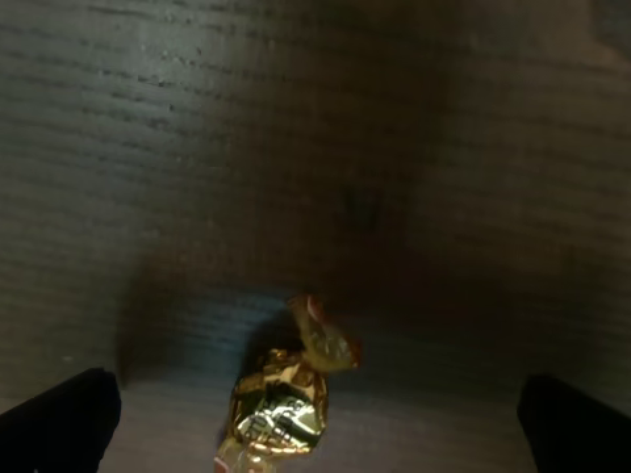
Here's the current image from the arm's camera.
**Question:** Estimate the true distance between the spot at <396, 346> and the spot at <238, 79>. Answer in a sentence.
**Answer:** distance from the spot at <396, 346> to the spot at <238, 79> is roughly 0.067 metres

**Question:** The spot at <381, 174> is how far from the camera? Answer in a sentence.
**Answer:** By my estimate, the spot at <381, 174> is 0.087 metres from the camera.

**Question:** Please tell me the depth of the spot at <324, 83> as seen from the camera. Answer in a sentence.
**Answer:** From the lens, the spot at <324, 83> is about 0.081 metres away.

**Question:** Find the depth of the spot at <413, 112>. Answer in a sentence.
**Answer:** The z-distance from the camera to the spot at <413, 112> is 0.083 metres.

